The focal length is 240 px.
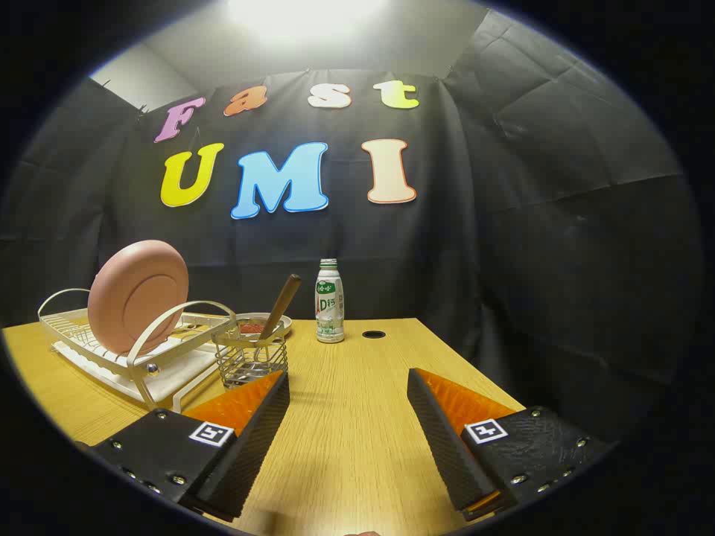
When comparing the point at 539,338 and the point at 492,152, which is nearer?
the point at 539,338

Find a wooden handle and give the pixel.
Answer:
[282,306]

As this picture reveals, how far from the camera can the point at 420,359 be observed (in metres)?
0.38

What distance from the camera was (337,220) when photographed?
753 millimetres

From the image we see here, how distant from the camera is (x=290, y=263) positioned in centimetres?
74.2

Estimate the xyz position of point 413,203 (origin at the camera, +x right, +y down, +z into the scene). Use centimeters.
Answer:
(18.5, -24.4, 76.6)

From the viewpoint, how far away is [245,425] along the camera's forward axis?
0.235 feet

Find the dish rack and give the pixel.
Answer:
[164,364]

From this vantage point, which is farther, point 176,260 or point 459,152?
point 459,152

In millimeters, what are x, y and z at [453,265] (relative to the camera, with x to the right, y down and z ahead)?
(313, -12, 756)

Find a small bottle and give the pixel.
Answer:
(328, 301)

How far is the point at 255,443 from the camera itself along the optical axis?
0.07 metres

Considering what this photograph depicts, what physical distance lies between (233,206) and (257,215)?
110 mm

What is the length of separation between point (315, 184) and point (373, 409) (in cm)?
74.7

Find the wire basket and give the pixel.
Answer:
[249, 360]

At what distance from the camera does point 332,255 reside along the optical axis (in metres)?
0.74

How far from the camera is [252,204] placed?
0.76 m

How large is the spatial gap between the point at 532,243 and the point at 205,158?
1180mm

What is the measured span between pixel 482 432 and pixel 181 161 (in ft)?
4.01

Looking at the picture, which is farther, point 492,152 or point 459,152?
point 459,152

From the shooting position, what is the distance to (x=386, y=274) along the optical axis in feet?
2.45
